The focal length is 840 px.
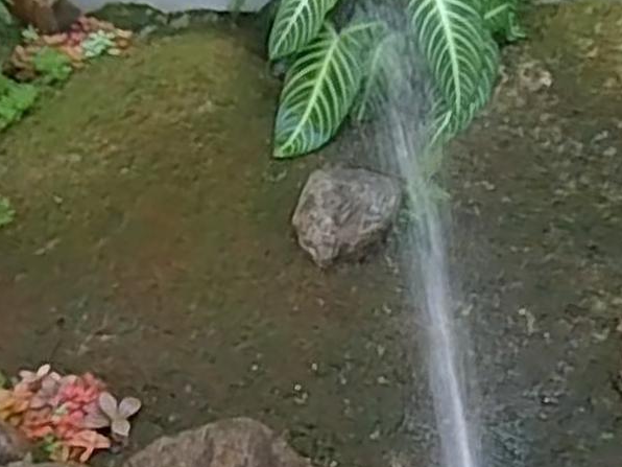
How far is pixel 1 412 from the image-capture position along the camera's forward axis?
1.258 metres

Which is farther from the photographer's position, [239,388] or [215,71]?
[215,71]

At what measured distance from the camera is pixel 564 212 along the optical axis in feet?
4.895

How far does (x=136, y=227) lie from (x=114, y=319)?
0.189 metres

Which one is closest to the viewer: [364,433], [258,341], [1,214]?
[364,433]

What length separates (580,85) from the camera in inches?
62.23

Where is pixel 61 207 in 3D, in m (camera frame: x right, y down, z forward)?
(-0.463, -0.045, 1.605)

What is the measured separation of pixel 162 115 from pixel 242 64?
0.709 feet

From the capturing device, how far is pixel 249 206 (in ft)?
5.148

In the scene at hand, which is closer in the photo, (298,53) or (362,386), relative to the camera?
(362,386)

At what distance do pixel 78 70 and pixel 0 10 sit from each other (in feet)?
0.687

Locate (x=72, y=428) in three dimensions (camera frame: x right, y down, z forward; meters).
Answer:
(-0.355, 0.293, 1.255)

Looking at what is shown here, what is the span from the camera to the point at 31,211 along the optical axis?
1.606 m

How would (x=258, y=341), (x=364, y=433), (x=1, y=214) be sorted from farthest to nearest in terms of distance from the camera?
(x=1, y=214) → (x=258, y=341) → (x=364, y=433)

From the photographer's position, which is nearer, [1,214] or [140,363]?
[140,363]

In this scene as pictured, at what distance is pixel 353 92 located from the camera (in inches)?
65.17

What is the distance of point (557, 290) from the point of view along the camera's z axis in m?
1.415

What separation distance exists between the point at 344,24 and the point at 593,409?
33.83 inches

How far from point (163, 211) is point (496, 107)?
0.659 meters

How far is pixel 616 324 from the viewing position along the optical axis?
1.365 meters

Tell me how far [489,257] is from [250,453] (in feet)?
1.883

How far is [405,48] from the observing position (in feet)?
5.376

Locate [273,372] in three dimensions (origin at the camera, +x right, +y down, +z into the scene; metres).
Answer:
(-0.059, 0.224, 1.342)
